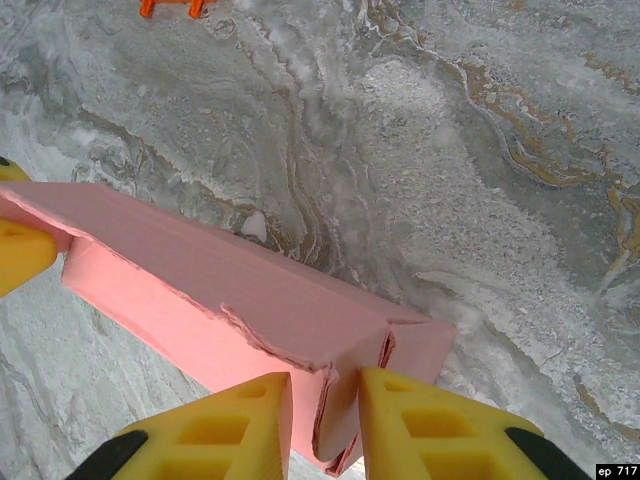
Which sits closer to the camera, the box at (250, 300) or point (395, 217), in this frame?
the box at (250, 300)
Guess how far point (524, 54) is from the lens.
0.193 m
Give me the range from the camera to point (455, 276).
0.194 m
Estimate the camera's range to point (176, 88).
0.312 m
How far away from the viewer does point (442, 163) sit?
0.205 m
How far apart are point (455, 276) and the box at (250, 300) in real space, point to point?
0.125 m
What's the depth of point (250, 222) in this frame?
0.258 m
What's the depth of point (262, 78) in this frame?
0.271 m
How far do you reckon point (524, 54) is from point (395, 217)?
0.103 m
